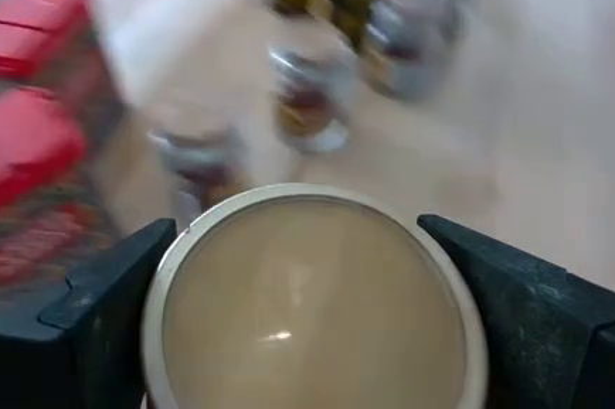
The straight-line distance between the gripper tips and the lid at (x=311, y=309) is 25 mm.
